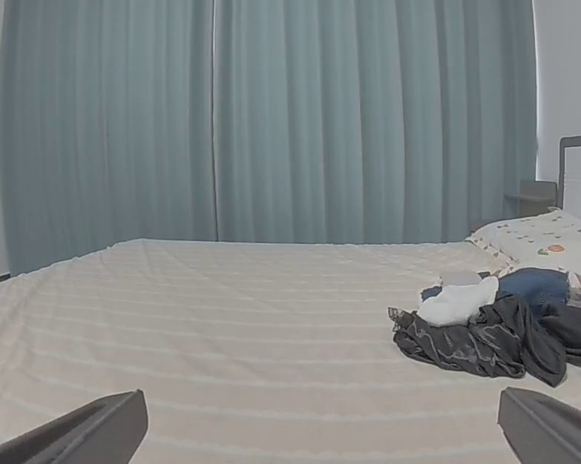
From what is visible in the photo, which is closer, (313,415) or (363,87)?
(313,415)

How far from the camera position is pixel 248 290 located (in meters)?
1.053

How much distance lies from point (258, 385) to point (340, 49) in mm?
1722

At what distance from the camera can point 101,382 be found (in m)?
0.580

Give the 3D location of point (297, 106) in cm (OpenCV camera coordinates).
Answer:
(2.9, -64.2, 190.6)

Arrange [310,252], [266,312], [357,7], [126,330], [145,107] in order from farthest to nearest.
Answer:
[145,107] > [357,7] > [310,252] > [266,312] > [126,330]

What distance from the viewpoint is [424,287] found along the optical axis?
1022 millimetres

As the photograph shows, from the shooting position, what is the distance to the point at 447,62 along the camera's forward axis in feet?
5.699

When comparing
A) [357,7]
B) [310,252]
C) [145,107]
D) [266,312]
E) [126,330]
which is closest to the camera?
[126,330]

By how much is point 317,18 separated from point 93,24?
137.4 centimetres

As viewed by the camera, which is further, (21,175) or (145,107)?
(21,175)

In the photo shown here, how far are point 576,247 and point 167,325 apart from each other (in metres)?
1.108

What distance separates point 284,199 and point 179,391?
4.932 feet

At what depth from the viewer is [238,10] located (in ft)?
6.126

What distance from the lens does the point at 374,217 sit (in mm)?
1936

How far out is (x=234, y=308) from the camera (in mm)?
916

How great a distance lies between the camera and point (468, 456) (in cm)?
39.1

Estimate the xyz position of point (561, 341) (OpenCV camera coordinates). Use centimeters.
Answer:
(46.6, 19.7, 56.4)

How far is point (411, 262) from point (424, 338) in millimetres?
690

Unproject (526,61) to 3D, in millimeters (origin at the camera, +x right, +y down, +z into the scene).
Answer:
(1210, -877, 1652)

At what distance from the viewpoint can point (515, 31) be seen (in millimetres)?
1638

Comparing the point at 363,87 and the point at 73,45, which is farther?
the point at 73,45

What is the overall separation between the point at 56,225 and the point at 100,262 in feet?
4.025
